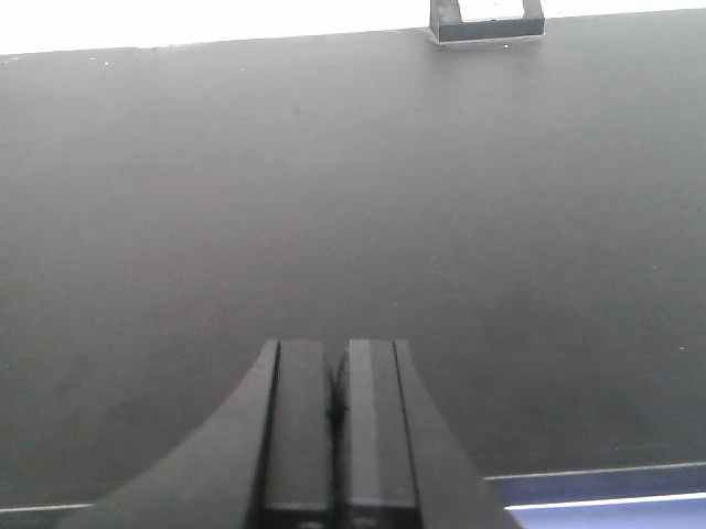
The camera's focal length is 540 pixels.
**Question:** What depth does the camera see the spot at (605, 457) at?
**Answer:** 266 mm

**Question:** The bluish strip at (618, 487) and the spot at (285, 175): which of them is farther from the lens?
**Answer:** the spot at (285, 175)

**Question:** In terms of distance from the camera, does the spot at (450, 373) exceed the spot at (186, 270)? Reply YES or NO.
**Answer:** NO

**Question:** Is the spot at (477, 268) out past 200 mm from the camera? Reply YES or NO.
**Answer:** YES

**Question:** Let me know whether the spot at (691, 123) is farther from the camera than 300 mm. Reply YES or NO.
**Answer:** YES

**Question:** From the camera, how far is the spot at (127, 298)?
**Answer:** 355 mm

